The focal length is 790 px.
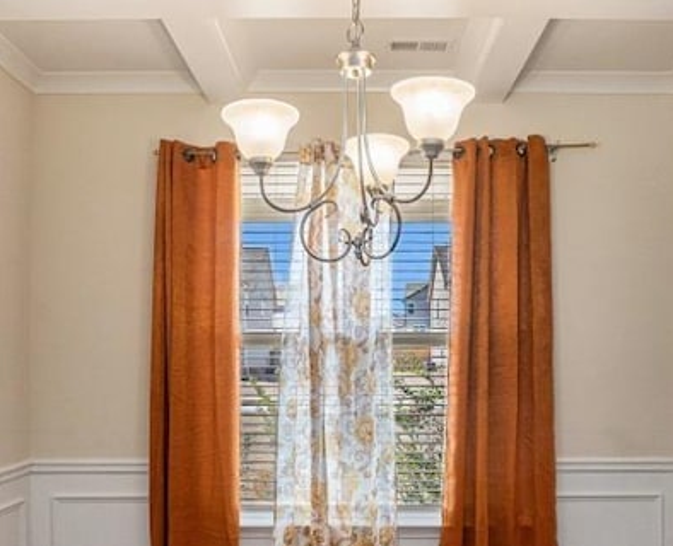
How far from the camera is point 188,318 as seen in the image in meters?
3.81

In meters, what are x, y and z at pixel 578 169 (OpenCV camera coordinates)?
(1.20, -0.51, 3.91)

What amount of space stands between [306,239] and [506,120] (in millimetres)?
1176

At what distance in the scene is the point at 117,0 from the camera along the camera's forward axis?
2.93m

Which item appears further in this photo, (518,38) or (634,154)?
(634,154)

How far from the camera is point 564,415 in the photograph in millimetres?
3791

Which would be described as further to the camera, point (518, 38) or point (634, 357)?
point (634, 357)

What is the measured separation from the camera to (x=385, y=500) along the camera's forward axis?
3.71 meters

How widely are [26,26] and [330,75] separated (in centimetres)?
136

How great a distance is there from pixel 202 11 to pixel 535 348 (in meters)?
2.07

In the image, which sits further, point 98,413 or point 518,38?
point 98,413

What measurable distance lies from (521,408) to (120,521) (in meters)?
2.03

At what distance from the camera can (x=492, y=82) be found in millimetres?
3714

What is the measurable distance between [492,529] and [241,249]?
1843mm

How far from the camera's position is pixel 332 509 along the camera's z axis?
12.2 feet

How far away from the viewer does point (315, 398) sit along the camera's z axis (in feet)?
12.3

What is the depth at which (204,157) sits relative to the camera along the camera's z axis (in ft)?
12.8

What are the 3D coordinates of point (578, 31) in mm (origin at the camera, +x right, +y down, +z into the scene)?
(1021, -1015, 3371)

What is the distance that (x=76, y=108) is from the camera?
4.03 metres

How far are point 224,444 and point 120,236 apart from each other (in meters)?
1.14

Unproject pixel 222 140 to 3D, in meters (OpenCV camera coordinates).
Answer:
(-0.56, -0.65, 4.00)
